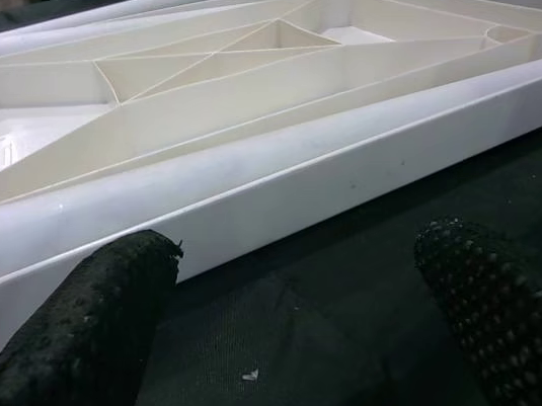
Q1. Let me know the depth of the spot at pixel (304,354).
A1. 15.0 cm.

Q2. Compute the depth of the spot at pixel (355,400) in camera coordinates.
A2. 13.6 cm.

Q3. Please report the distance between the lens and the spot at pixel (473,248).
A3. 8.1 cm.

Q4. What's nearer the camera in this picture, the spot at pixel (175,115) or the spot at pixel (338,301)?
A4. The spot at pixel (338,301).

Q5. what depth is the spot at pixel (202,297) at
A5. 17.3 cm.

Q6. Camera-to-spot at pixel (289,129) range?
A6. 19.8 cm.

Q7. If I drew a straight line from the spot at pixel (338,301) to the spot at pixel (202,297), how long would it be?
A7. 5.6 cm.

